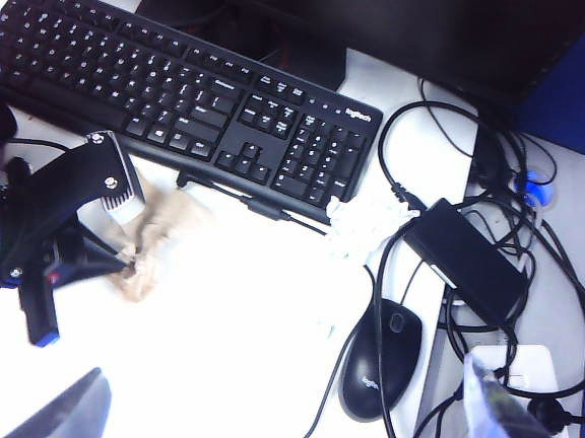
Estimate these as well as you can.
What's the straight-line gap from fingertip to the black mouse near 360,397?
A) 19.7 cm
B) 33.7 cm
B
